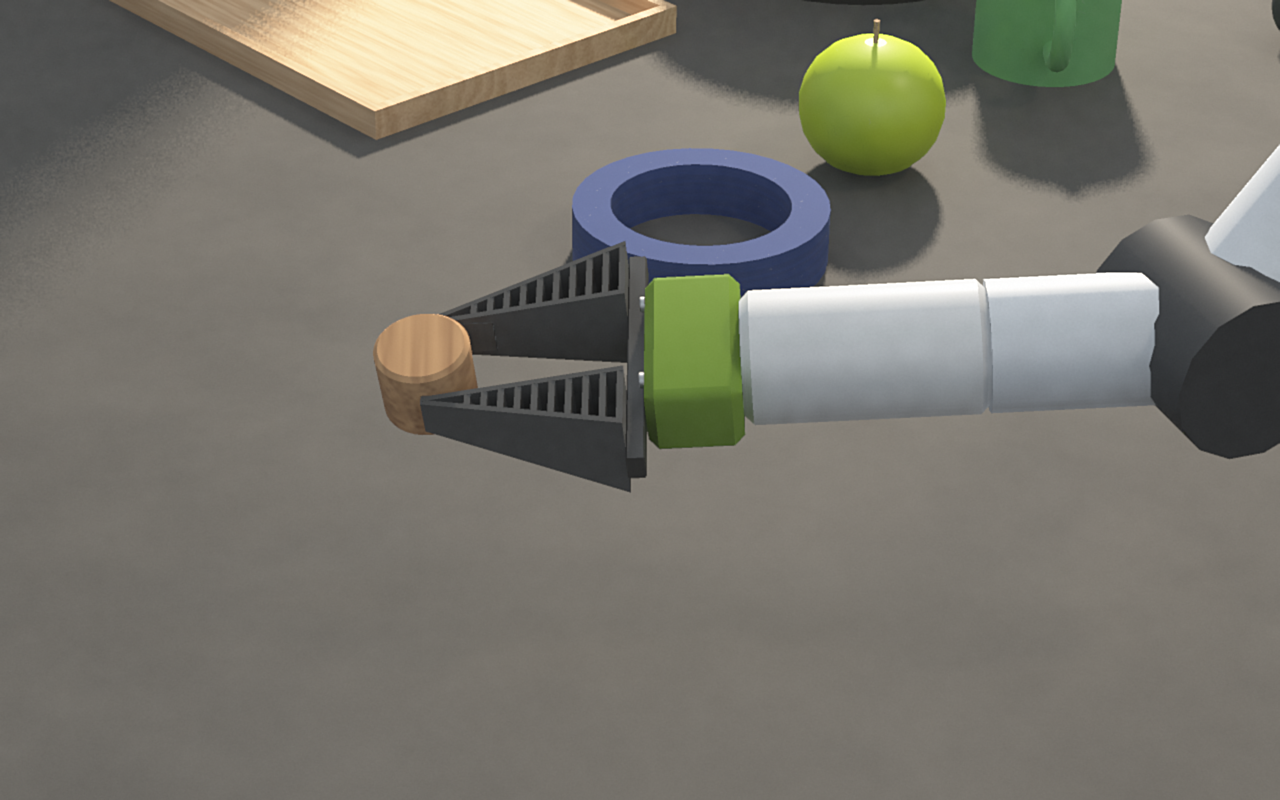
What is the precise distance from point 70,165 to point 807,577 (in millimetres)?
446

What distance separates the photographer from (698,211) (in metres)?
1.134

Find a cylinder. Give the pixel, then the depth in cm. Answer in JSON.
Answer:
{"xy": [421, 365], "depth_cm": 83.0}

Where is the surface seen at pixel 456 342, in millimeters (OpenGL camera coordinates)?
(-59, 18, -836)

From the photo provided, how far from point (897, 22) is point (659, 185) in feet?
0.828

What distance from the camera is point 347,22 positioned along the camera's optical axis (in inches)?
51.41

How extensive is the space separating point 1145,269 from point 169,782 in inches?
13.51

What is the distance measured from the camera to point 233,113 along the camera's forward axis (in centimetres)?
121.9

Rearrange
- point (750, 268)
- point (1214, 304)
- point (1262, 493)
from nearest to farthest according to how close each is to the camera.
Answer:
point (1214, 304) < point (1262, 493) < point (750, 268)

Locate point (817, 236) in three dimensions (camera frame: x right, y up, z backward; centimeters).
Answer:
(7.3, 6.7, -106.8)

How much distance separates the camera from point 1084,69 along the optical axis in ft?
4.111

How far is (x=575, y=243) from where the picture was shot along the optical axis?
42.67 inches

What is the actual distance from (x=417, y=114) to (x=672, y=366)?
0.420 m

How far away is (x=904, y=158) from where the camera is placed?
114.6 cm

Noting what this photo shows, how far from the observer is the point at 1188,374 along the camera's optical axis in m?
0.794

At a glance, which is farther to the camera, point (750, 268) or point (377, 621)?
point (750, 268)

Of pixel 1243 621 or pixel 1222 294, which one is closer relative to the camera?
pixel 1222 294

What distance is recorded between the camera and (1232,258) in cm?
81.4
